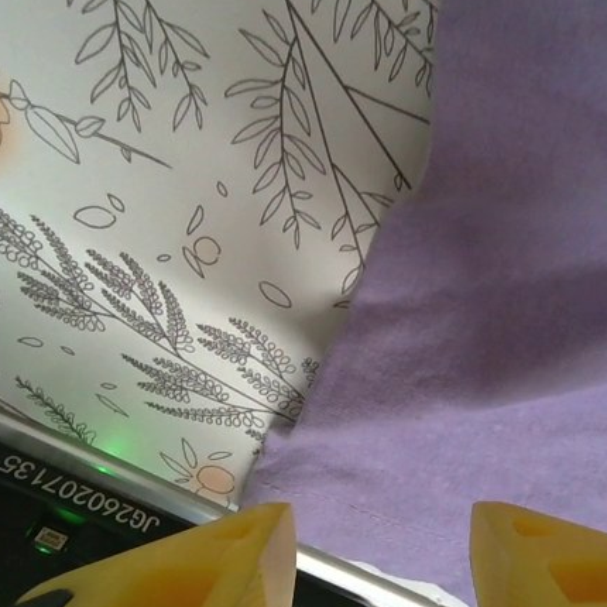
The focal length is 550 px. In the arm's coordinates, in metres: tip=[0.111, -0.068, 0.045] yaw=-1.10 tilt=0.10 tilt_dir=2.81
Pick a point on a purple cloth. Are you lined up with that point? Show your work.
Purple cloth: at (582, 338)
Where the gripper would land: (395, 391)
Offset right in the picture ~ 0.039 m
Offset up in the picture ~ 0.016 m
Picture right, in the arm's axes = (cos(yaw), sin(yaw)) = (cos(-1.10), sin(-1.10)) = (0.454, -0.891)
Picture up, in the arm's axes = (-sin(yaw), cos(yaw)) = (0.891, 0.454)
Move = offset right * picture right + offset up * picture up = 0.039 * (0.454, -0.891) + 0.016 * (0.891, 0.454) = (0.032, -0.027) m
Target = tip + move = (0.111, -0.068) + (0.032, -0.027) = (0.143, -0.095) m
Length of the move = sqrt(0.032**2 + (-0.027)**2) = 0.042 m
Lined up (within 0.02 m)? 0.042 >= 0.02, so no
